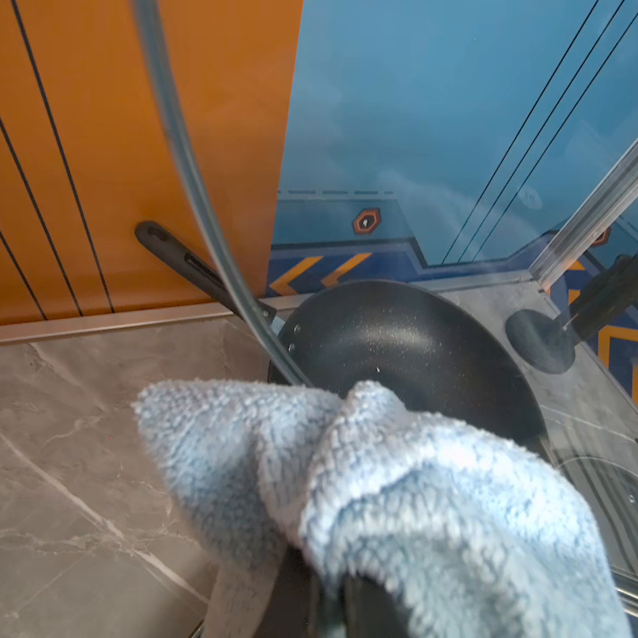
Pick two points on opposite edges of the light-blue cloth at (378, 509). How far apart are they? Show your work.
Physical size ~ 9.6 cm
Edge pixels: (180, 509), (589, 509)
Size in pixels = 589 - 180 = 409 px
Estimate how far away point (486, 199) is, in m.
0.56
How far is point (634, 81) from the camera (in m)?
0.48
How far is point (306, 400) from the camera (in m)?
0.09
